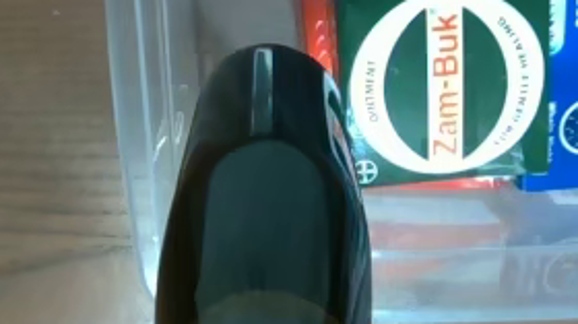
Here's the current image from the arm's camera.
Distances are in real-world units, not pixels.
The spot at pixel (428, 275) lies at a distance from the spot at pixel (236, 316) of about 21.6 cm.
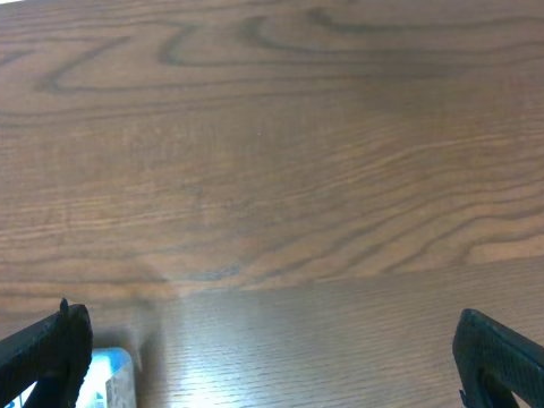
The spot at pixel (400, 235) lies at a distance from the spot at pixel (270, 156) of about 15.1 cm.
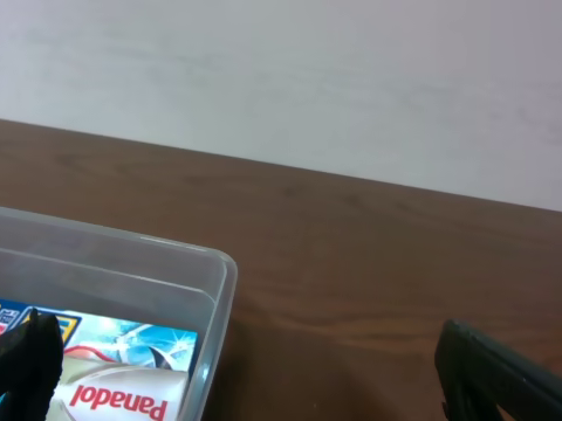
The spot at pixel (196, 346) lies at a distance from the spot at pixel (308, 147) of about 40.7 cm.
